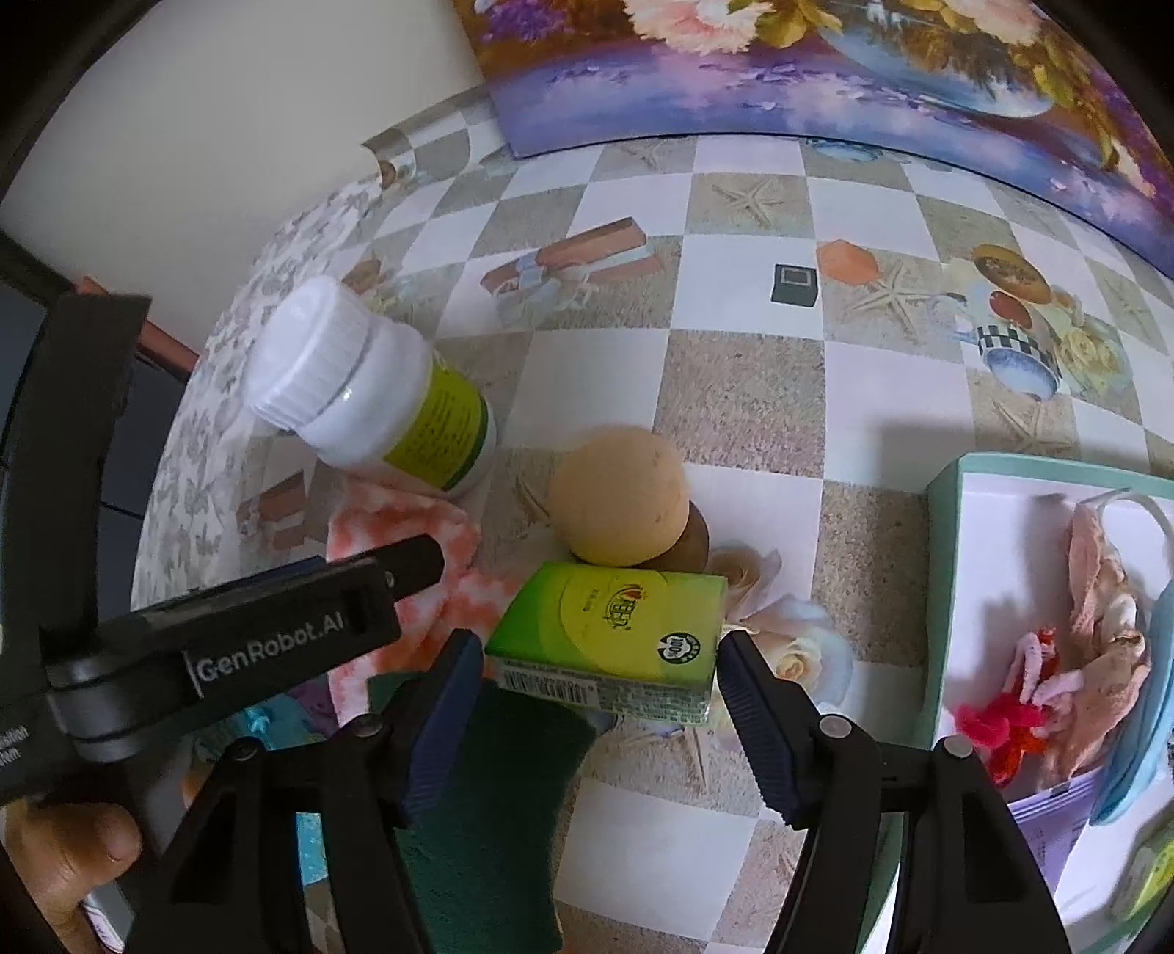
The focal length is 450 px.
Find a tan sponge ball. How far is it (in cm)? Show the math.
Location: (621, 496)
Endpoints: (547, 496), (688, 496)
Size in pixels = 688 - 547 = 141 px
True size: about 4.8 cm
Depth = focal length * true size / size in pixels = 450 * 4.8 / 141 = 15.3 cm
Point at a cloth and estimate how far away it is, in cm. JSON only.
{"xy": [458, 590], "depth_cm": 16.7}
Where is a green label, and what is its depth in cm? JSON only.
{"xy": [438, 428], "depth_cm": 15.0}
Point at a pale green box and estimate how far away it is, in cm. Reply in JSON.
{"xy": [947, 514], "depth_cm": 10.6}
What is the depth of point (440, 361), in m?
0.150
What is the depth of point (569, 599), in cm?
13.0
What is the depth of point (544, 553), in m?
0.173
